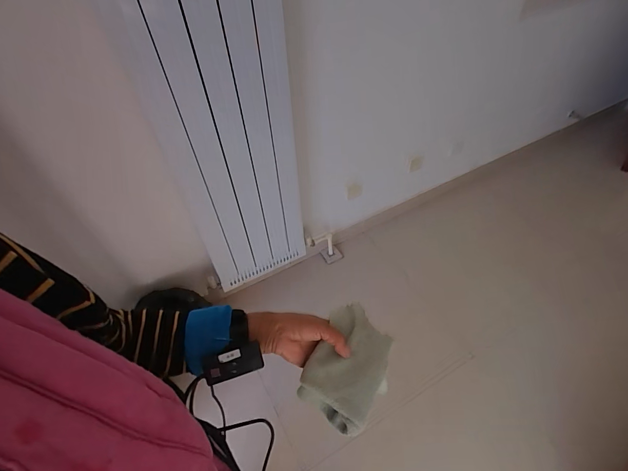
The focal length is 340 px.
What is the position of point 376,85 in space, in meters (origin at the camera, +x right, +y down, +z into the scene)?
(0.199, -0.480, 1.079)

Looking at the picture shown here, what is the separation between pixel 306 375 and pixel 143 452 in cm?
24.3

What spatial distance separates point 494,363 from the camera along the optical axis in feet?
5.17

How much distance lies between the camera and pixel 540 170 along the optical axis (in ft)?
6.14

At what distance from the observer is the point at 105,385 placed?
220 millimetres

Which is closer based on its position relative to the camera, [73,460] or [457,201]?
[73,460]

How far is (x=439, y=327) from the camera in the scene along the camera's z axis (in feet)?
5.44

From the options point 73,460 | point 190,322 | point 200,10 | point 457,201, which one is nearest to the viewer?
point 73,460

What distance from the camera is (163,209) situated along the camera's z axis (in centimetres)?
123.7

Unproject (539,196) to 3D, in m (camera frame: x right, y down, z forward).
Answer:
(1.214, -0.211, 1.818)

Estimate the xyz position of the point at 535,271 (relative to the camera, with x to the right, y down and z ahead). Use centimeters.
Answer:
(109.2, 17.6, 166.2)

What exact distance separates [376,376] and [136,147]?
101.0 cm

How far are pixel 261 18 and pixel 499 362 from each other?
1676 millimetres

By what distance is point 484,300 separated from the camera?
1.61m

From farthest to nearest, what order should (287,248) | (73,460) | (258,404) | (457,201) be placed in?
(457,201)
(287,248)
(258,404)
(73,460)

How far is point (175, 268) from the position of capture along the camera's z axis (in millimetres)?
1348

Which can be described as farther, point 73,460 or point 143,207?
point 143,207

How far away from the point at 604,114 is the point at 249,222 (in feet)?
7.76

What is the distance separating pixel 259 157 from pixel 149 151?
0.40 metres

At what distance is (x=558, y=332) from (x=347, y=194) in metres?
1.18

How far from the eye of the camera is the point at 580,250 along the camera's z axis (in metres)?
1.71

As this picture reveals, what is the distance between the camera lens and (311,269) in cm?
169.6

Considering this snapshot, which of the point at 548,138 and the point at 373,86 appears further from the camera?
the point at 548,138
